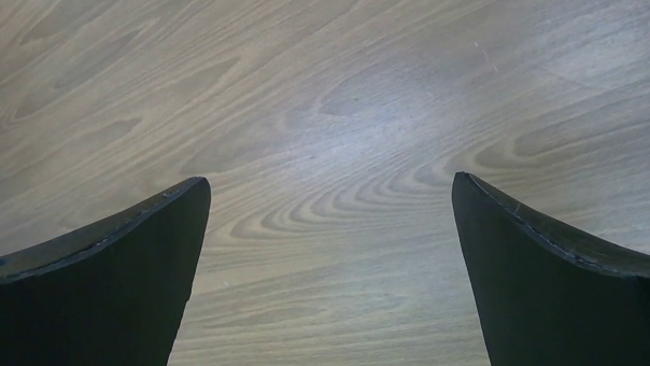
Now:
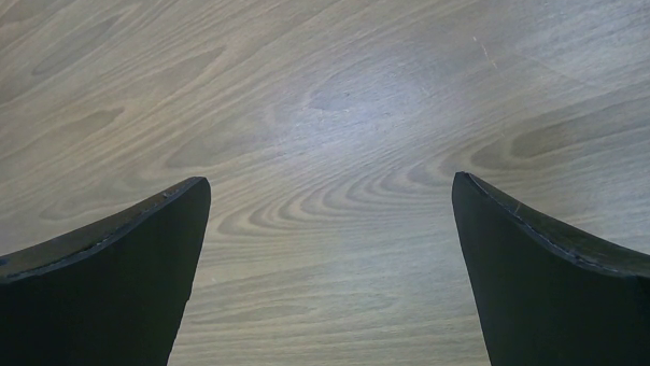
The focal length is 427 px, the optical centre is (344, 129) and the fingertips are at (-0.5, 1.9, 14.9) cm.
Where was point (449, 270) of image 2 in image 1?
[455, 269]
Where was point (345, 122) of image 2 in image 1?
[354, 126]
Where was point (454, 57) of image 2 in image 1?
[457, 62]
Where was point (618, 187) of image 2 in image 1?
[617, 183]
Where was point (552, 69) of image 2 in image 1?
[550, 71]
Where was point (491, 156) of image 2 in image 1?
[494, 156]
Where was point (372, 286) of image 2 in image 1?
[381, 286]
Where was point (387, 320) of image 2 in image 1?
[395, 320]
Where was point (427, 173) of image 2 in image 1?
[433, 174]
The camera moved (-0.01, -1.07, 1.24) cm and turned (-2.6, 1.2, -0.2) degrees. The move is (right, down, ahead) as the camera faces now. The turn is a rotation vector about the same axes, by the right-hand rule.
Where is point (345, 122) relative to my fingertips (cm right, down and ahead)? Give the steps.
Same point in image 1: (354, 126)
Lens distortion: small
Corrected for the turn = (354, 126) rotated by (2.6, -1.2, 0.2) degrees = (345, 107)
Disparity in y = 107 − 122 = -15 px
Pixels from centre = 107 − 129 = -22 px
Depth = (focal length × move down − pixels from centre × move ahead) ÷ disparity = (427 × (-1.07) − (-22) × 1.24) ÷ (-15) = (-456.89 − (-27.28)) ÷ (-15) = -429.61 ÷ (-15) = 28.6 cm
Right of the camera = (x − centre x) × depth ÷ focal length = (345 − 344) × 28.6 ÷ 427 = 0.1 cm
Down from the camera = (y − centre y) × depth ÷ focal length = (122 − 129) × 28.6 ÷ 427 = -0.5 cm
Offset = (right, down, depth) − fingertips = (0.1, -0.5, 28.6) − (-0.5, 1.9, 14.9) = (0.6, -2.4, 13.7) cm
Is that point where the fingertips would close? no
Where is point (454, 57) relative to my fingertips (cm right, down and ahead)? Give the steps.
Same point in image 1: (457, 62)
Lens distortion: small
Corrected for the turn = (457, 62) rotated by (2.6, -1.2, 0.2) degrees = (449, 43)
Disparity in y = 43 − 57 = -14 px
Pixels from centre = 43 − 129 = -86 px
Depth = (focal length × move down − pixels from centre × move ahead) ÷ disparity = (427 × (-1.07) − (-86) × 1.24) ÷ (-14) = (-456.89 − (-106.64)) ÷ (-14) = -350.25 ÷ (-14) = 25.0 cm
Right of the camera = (x − centre x) × depth ÷ focal length = (454 − 344) × 25.0 ÷ 427 = 6.4 cm
Down from the camera = (y − centre y) × depth ÷ focal length = (57 − 129) × 25.0 ÷ 427 = -4.2 cm
Offset = (right, down, depth) − fingertips = (6.4, -4.2, 25.0) − (-0.5, 1.9, 14.9) = (6.9, -6.1, 10.1) cm
Is that point where the fingertips would close? no
